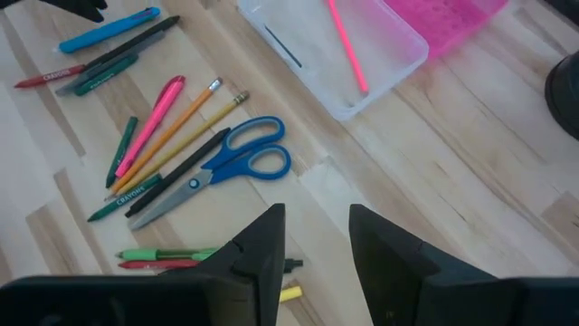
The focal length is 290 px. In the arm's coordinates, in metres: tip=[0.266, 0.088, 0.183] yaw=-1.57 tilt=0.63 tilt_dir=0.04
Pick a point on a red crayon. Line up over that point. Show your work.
Red crayon: pixel (44, 77)
Going straight down, the gripper lands at: (306, 235)
Gap right in the picture ~ -0.328 m
Gap up in the picture ~ 0.194 m
Picture right, in the arm's axes = (cos(yaw), sin(yaw)) = (cos(-1.57), sin(-1.57)) = (0.001, -1.000)
Picture up, in the arm's axes = (-sin(yaw), cos(yaw)) = (1.000, 0.001)
Move = gap right * picture right + gap up * picture up = -0.328 * (0.001, -1.000) + 0.194 * (1.000, 0.001) = (0.194, 0.328) m
New position = tip + move = (0.266, 0.088) + (0.194, 0.328) = (0.460, 0.416) m
Distance to move = sqrt(0.194**2 + 0.328**2) = 0.381 m
Lined up before the move (within 0.02 m)? 0.381 >= 0.02, so no
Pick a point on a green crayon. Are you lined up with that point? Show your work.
Green crayon: pixel (122, 201)
Going straight down, the gripper lands at: (306, 235)
Gap right in the picture ~ -0.198 m
Gap up in the picture ~ 0.035 m
Picture right, in the arm's axes = (cos(yaw), sin(yaw)) = (cos(-1.57), sin(-1.57)) = (0.001, -1.000)
Picture up, in the arm's axes = (-sin(yaw), cos(yaw)) = (1.000, 0.001)
Move = gap right * picture right + gap up * picture up = -0.198 * (0.001, -1.000) + 0.035 * (1.000, 0.001) = (0.035, 0.198) m
New position = tip + move = (0.266, 0.088) + (0.035, 0.198) = (0.301, 0.286) m
Distance to move = sqrt(0.035**2 + 0.198**2) = 0.201 m
Lined up (within 0.02 m)? 0.201 >= 0.02, so no
